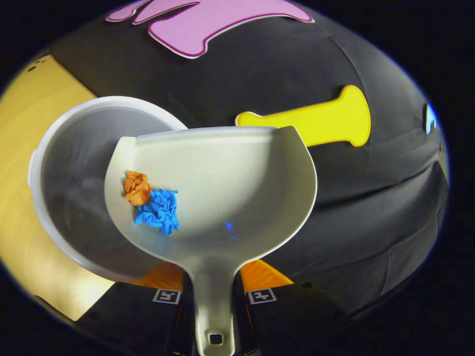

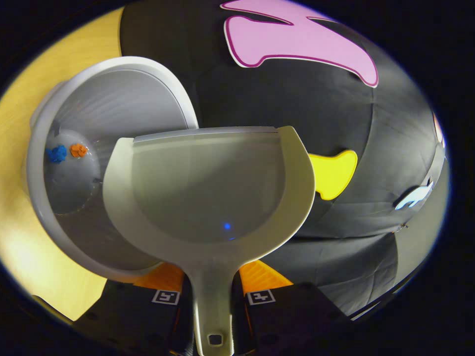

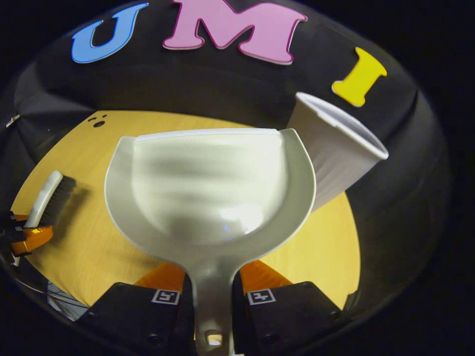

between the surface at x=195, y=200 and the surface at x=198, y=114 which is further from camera The surface at x=198, y=114.
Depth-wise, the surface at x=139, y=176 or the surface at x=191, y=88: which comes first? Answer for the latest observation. The surface at x=139, y=176.
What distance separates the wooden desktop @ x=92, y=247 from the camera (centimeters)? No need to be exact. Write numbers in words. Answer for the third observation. Sixteen centimetres.
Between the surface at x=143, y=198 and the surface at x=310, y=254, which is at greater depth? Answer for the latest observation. The surface at x=310, y=254.
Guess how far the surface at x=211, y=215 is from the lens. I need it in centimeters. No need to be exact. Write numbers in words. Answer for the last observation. Fourteen centimetres.
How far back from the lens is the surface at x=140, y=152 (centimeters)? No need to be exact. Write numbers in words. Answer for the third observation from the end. Fifteen centimetres.
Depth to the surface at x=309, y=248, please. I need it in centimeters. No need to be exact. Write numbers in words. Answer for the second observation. Sixty-three centimetres.
